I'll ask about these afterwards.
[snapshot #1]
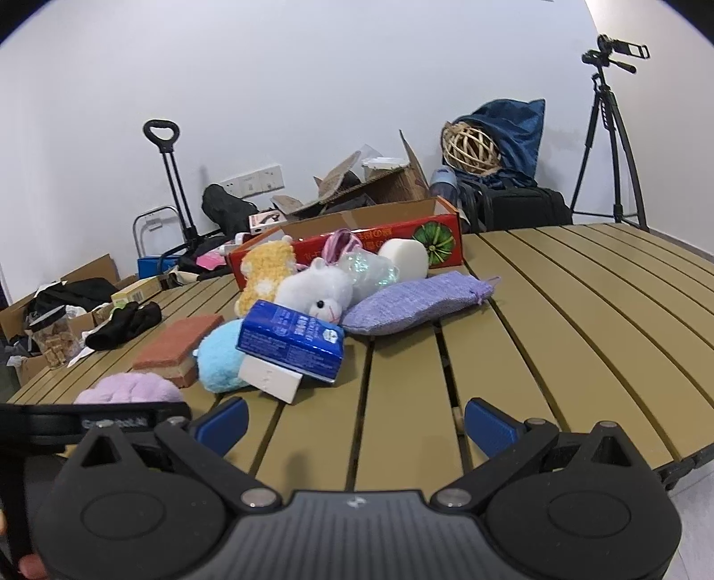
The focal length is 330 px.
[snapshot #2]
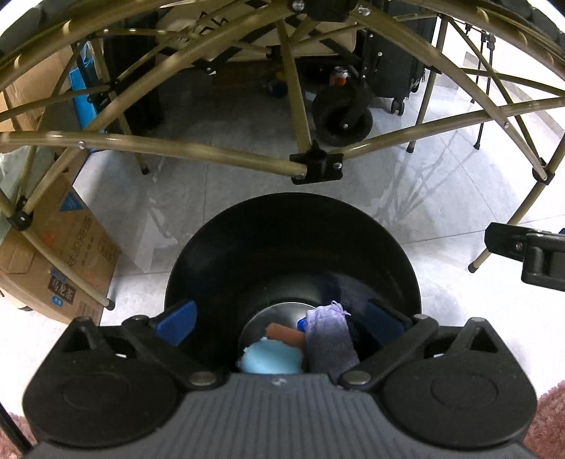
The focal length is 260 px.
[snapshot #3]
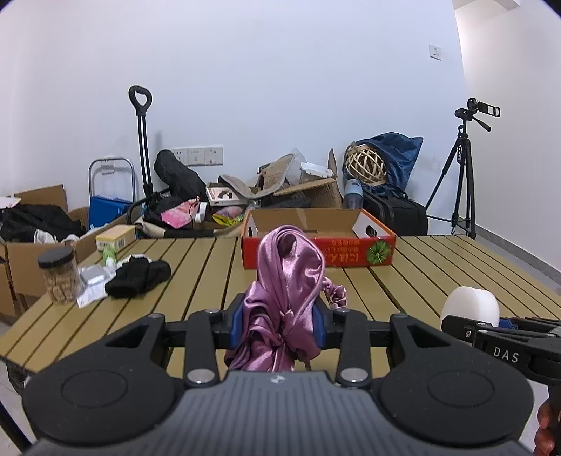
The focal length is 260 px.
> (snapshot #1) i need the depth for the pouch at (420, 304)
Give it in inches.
That's 10.6 inches.
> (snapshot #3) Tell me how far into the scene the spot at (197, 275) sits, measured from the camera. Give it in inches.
Looks like 20.2 inches.
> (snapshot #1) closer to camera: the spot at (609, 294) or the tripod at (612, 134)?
The spot at (609, 294) is closest.
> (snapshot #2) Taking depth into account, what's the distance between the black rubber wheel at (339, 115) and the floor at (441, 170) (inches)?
Somewhere around 14.4 inches.
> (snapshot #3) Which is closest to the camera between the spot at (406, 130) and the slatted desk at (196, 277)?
The slatted desk at (196, 277), by the look of it.
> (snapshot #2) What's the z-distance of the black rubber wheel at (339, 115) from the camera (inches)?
26.3 inches or so.
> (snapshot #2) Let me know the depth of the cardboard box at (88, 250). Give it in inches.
17.0 inches or so.
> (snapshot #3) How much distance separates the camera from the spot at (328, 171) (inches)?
The depth is 37.5 inches.
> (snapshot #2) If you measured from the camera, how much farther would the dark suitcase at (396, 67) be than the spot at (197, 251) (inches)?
Close to 16.6 inches.
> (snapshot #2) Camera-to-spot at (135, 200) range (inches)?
Close to 25.7 inches.
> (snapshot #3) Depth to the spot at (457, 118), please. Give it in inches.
Maybe 46.9 inches.
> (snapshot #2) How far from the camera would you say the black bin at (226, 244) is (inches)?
10.9 inches, roughly.
